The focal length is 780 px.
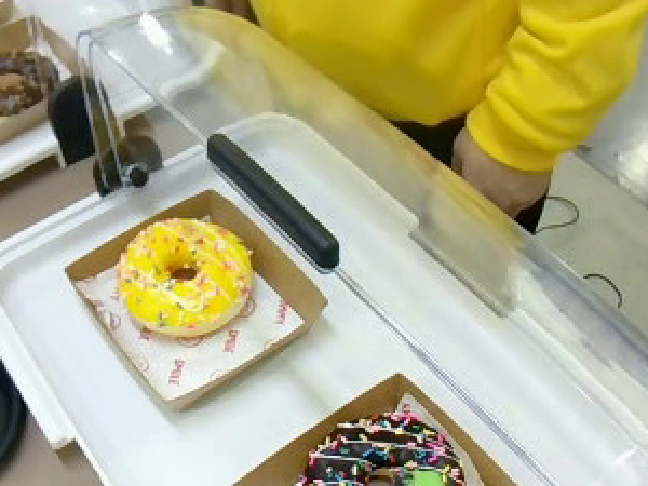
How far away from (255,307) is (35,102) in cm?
30.7

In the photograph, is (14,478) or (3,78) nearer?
(14,478)

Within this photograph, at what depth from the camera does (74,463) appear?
467mm

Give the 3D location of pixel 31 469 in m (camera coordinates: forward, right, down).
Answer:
(0.462, -0.185, 0.146)

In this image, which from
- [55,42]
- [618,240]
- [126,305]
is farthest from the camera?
[618,240]

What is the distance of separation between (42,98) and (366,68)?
0.293 metres

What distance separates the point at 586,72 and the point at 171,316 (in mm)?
331

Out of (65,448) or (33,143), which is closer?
(65,448)

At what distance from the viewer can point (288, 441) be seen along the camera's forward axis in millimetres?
479

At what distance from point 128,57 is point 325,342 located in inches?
8.95

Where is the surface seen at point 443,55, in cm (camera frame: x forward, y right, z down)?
(60.1, 9.6, -14.7)

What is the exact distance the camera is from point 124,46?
0.452 metres

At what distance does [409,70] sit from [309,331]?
9.40 inches

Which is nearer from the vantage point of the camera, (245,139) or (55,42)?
(245,139)

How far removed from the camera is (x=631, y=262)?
5.600 ft

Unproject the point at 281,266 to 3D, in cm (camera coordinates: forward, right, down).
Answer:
(54.7, -2.9, 1.7)

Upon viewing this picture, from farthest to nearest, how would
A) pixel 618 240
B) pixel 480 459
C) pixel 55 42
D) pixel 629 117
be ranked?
pixel 629 117 → pixel 618 240 → pixel 55 42 → pixel 480 459

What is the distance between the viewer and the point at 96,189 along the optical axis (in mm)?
627

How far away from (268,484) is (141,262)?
0.177 m

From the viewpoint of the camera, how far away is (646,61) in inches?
89.28

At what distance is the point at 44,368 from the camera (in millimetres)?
505

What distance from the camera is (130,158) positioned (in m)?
0.576

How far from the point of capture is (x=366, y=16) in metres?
0.610
